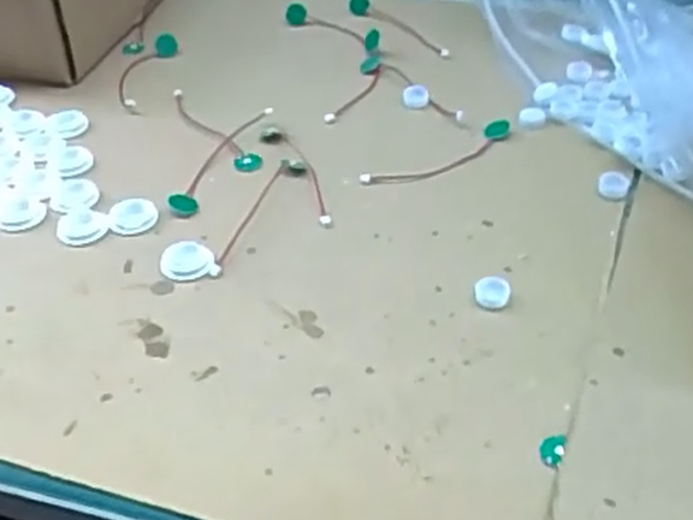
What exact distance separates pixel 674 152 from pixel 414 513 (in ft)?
0.774

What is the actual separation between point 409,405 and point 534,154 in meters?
0.182

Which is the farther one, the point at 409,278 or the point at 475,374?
the point at 409,278

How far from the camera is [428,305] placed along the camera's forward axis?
36.5cm

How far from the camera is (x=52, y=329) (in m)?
0.368

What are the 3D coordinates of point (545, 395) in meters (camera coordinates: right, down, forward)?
(0.074, 0.051, 0.323)

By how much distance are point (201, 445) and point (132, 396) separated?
39 mm

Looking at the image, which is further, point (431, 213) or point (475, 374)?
point (431, 213)

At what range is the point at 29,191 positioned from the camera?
43.8cm

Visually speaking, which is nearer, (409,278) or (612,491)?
(612,491)

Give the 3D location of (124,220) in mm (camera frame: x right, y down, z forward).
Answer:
(-105, -19, 417)

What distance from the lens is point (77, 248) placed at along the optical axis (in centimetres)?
40.7

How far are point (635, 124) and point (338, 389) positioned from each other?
0.731 feet

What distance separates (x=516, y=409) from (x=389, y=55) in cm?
27.9

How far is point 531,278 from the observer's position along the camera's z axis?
0.377 metres

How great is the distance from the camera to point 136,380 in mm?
345

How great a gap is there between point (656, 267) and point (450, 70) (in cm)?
20.3

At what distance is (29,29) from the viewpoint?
500 mm

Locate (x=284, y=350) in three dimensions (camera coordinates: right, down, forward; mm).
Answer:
(-25, 37, 354)

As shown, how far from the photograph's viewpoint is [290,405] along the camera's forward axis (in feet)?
1.082

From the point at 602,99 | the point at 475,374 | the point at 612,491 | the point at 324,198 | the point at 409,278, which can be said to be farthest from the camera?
the point at 602,99

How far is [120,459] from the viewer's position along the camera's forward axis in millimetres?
315

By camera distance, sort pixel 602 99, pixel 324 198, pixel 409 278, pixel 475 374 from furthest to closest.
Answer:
pixel 602 99 > pixel 324 198 > pixel 409 278 > pixel 475 374
